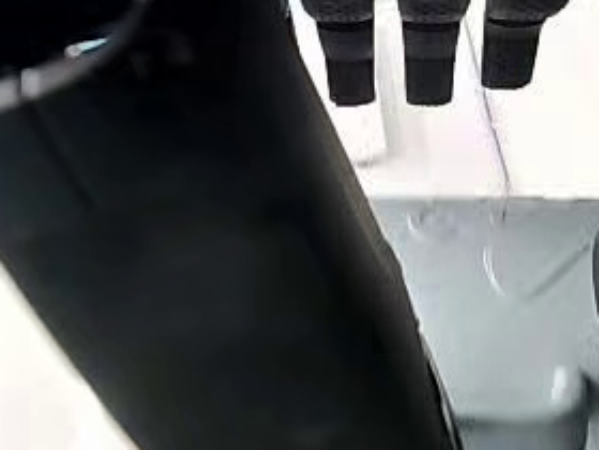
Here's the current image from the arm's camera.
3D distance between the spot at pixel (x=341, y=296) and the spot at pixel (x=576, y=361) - 10.5 cm
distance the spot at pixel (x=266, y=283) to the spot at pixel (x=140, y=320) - 1.1 cm
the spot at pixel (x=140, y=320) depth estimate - 6.1 cm
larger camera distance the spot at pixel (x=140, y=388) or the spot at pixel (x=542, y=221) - the spot at pixel (x=542, y=221)
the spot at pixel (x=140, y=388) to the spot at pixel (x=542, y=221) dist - 12.8 cm
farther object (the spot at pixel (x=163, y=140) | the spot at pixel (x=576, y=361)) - the spot at pixel (x=576, y=361)
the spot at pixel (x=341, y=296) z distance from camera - 6.5 cm
